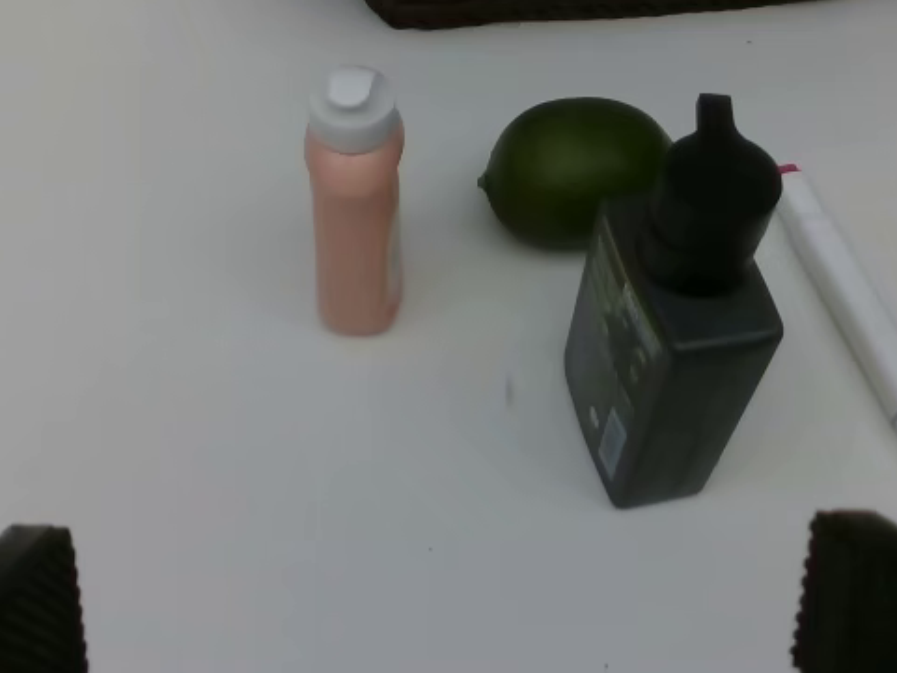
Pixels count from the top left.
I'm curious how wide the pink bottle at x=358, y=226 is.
2.8 cm
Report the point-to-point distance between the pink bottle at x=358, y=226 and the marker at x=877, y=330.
20.1 cm
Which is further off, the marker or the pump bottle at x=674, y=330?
the marker
